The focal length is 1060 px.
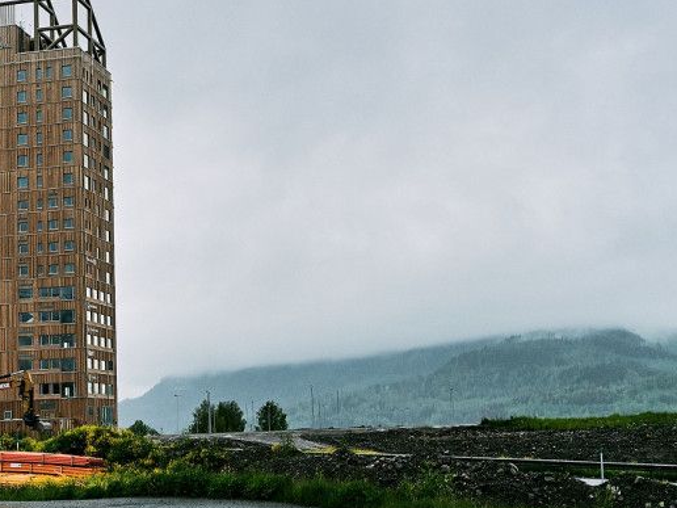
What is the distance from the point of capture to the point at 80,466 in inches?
1482

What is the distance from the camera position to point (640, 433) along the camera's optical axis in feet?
237

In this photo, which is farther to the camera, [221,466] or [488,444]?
[488,444]

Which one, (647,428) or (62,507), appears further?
(647,428)

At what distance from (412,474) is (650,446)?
36.0m

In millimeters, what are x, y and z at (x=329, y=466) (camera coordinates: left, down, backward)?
(279, 6110, -30896)

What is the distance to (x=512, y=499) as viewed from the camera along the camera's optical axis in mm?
25264

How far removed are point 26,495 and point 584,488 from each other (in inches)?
659

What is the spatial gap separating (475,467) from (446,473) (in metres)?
1.09

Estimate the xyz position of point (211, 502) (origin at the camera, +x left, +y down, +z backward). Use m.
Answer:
(3.53, 6.90, -29.52)

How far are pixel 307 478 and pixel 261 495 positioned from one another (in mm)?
1354

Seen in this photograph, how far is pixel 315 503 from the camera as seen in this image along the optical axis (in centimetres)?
2774

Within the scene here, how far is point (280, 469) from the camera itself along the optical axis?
1268 inches

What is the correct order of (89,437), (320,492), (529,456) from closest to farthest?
1. (320,492)
2. (89,437)
3. (529,456)

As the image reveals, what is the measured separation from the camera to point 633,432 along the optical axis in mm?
74581

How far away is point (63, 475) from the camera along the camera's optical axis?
3633 cm

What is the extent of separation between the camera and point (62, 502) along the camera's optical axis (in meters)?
30.6

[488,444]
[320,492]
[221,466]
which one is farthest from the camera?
[488,444]

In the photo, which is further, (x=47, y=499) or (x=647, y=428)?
(x=647, y=428)

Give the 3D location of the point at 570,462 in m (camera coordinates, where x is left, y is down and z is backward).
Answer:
(-6.86, 6.26, -33.17)

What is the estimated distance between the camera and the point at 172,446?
135 feet

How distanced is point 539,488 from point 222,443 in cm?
3608

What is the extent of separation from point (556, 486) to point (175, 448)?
61.3ft
